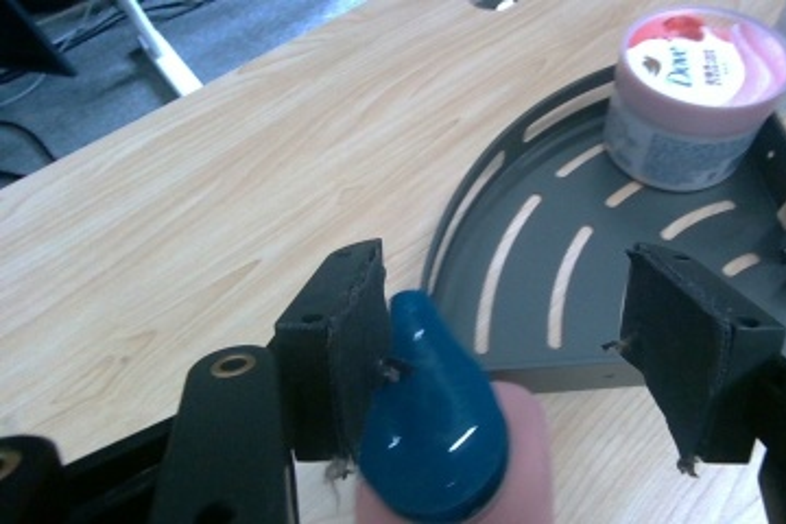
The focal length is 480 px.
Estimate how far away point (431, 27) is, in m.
0.427
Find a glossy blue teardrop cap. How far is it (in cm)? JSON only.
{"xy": [435, 431], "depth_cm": 10.5}
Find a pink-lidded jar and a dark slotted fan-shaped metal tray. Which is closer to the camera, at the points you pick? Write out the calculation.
Pink-lidded jar: at (706, 66), depth ≈ 26.7 cm
Dark slotted fan-shaped metal tray: at (549, 212), depth ≈ 30.6 cm
Depths: 26.7 < 30.6
Closer to the camera: pink-lidded jar
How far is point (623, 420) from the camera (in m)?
0.237
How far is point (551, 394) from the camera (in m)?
0.246
